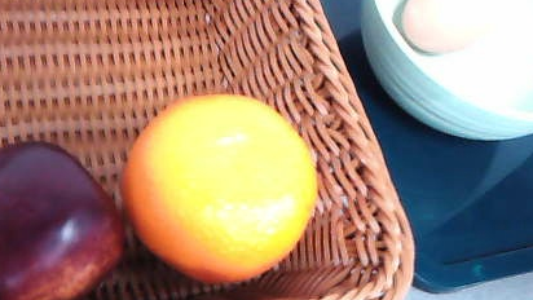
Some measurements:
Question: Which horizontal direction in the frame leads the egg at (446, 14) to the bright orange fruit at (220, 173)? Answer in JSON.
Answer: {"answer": "left"}

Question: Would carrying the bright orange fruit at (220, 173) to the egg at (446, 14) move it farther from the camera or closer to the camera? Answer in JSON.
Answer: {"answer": "farther"}

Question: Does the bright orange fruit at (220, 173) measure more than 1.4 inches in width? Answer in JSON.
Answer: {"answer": true}

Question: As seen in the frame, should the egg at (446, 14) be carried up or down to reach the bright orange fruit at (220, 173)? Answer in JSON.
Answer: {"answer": "down"}

